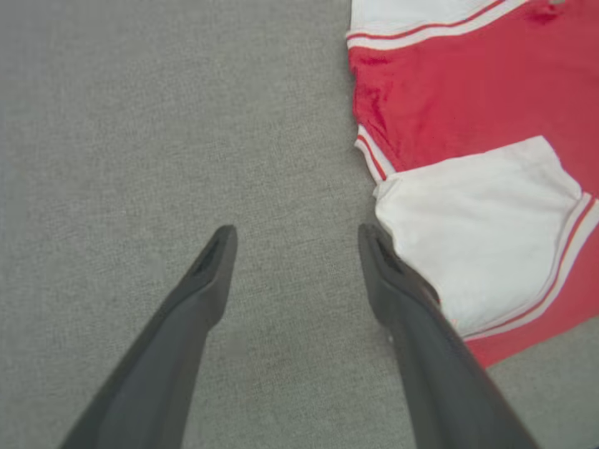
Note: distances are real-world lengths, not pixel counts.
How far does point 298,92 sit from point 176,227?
12.6cm

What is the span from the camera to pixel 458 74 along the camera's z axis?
221mm

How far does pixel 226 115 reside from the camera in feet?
0.68

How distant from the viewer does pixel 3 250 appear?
18.8 cm

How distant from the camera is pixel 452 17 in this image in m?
0.23

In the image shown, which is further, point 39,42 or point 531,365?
point 39,42

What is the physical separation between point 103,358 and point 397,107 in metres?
0.25

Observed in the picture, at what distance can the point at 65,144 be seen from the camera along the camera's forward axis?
202mm

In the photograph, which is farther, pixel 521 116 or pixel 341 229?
pixel 521 116

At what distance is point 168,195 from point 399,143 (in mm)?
156

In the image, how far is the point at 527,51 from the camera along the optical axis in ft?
0.76

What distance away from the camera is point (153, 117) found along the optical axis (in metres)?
0.21

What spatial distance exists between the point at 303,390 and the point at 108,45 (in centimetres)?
28.3

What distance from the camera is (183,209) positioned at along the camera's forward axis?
0.19m

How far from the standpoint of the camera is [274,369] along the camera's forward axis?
0.18m

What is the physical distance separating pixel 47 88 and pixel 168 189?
13.2 cm

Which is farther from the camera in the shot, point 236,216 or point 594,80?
point 594,80

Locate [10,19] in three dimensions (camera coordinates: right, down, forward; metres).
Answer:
(-0.250, -0.177, 0.232)

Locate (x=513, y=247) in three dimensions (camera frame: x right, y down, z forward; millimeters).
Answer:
(127, 14, 184)

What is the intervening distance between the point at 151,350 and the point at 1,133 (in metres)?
0.26

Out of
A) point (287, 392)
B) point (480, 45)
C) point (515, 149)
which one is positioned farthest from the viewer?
point (480, 45)

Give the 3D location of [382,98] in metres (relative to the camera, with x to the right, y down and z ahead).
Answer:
(0.057, -0.087, 0.207)

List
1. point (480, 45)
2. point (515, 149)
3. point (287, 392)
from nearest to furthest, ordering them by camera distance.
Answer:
1. point (287, 392)
2. point (515, 149)
3. point (480, 45)
